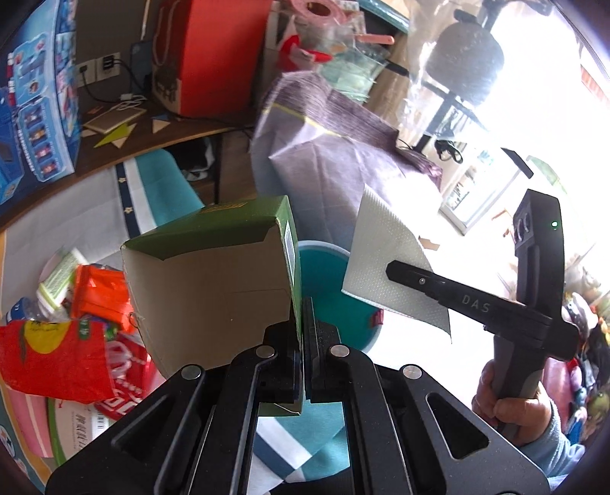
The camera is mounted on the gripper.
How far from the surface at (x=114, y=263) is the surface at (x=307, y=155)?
46.1 centimetres
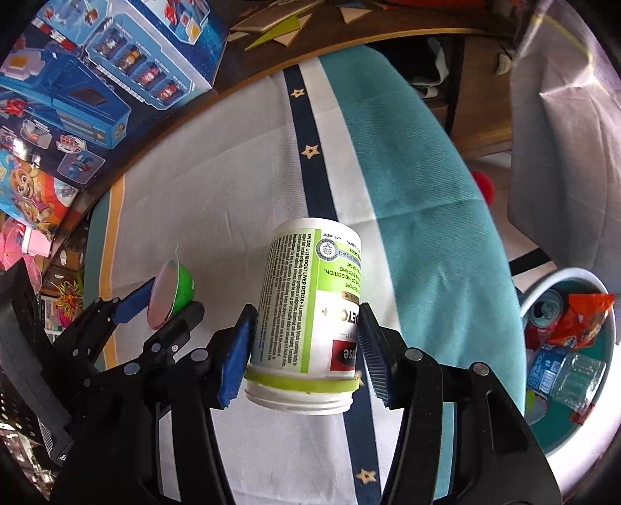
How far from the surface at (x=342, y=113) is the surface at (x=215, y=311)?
21.0 centimetres
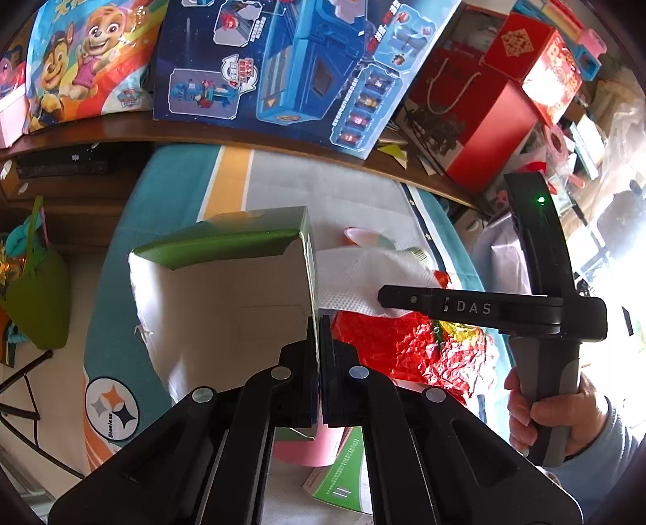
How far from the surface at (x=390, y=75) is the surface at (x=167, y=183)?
37.9 centimetres
